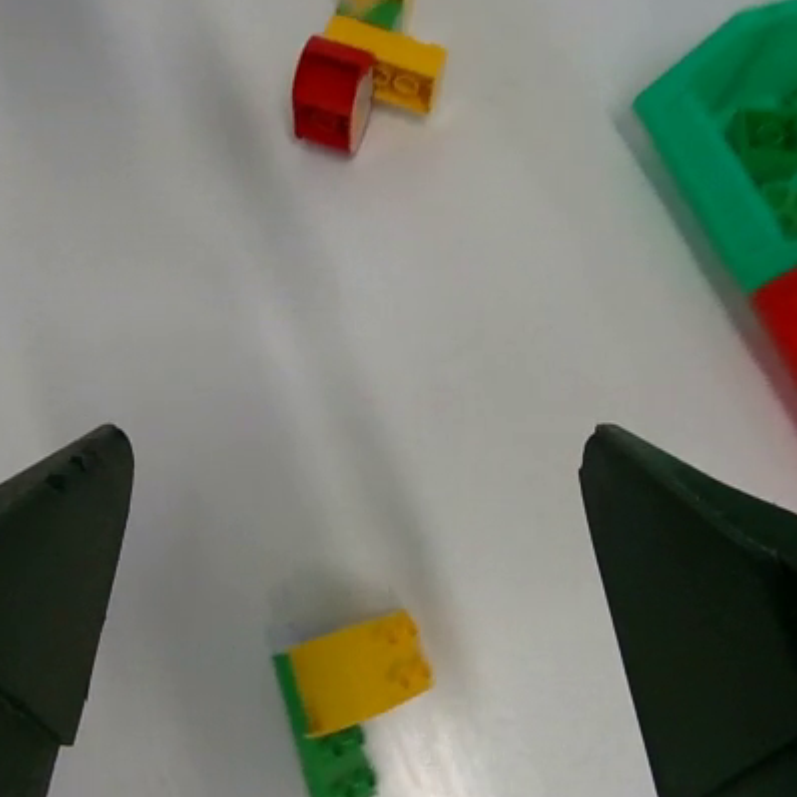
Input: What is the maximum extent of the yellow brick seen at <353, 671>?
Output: 49 mm
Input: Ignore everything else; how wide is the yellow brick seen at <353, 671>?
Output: 31 mm
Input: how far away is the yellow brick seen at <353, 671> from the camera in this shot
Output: 285 mm
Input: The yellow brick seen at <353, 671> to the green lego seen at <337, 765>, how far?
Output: 44 mm
